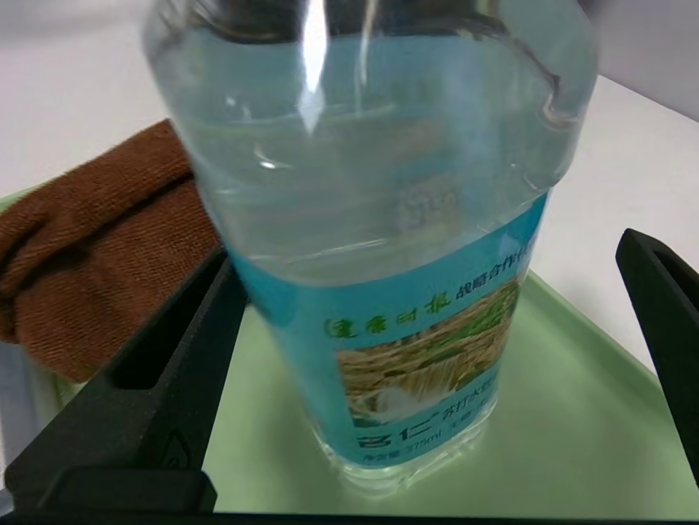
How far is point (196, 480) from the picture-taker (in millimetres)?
65

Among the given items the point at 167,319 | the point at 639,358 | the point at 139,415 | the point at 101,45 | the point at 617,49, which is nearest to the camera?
the point at 139,415

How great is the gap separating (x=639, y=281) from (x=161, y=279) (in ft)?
0.46

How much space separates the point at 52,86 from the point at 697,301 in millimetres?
394

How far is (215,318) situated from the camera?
0.10 meters

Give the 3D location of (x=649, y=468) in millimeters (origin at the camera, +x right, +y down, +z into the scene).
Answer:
(99, 68, 146)

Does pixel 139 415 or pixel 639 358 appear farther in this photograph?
pixel 639 358

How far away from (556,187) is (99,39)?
36.8 centimetres

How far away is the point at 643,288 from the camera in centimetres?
10.8

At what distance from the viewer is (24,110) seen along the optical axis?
322 mm

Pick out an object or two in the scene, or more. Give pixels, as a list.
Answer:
- bottle (391, 292)

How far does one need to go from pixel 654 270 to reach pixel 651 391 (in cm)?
8.0

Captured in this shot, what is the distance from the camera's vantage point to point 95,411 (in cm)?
7.6

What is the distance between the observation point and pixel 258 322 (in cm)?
20.0

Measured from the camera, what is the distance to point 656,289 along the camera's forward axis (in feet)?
0.33

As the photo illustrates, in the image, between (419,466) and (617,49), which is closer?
(419,466)

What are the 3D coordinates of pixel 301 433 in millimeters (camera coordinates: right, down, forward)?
(-17, 59, 166)

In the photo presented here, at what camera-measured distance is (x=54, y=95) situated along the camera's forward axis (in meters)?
0.34
